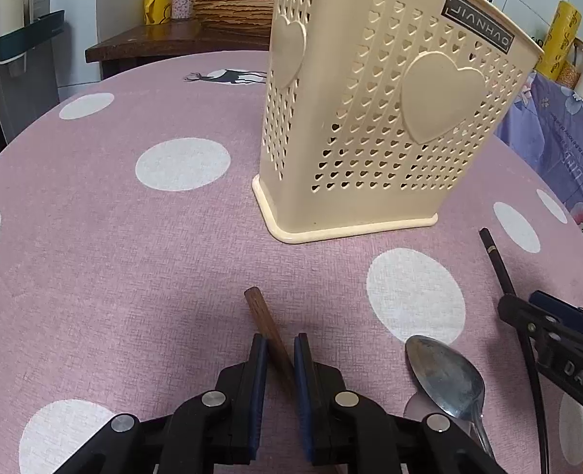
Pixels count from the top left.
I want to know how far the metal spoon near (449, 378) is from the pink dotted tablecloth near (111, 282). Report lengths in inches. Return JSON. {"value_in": 7.0}
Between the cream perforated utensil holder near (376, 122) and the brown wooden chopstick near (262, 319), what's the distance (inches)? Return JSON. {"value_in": 4.0}
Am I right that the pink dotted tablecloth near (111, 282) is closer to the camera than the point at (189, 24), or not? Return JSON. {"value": true}
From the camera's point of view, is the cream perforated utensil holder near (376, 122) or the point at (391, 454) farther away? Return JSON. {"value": "cream perforated utensil holder near (376, 122)"}
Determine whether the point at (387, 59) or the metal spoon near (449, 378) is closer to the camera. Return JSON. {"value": "point at (387, 59)"}
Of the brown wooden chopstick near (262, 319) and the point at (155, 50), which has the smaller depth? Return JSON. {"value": "brown wooden chopstick near (262, 319)"}
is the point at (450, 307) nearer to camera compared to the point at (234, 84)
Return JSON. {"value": true}
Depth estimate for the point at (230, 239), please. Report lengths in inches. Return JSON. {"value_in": 6.4}
